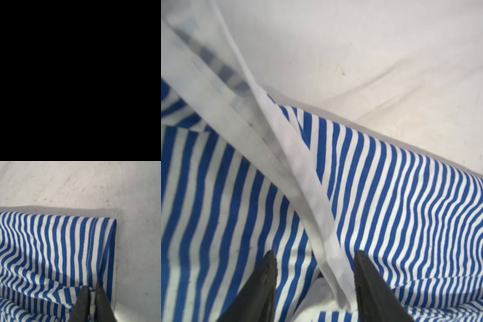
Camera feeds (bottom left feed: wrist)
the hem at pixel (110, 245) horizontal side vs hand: Right
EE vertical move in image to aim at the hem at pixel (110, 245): Up
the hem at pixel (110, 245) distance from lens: 92 mm
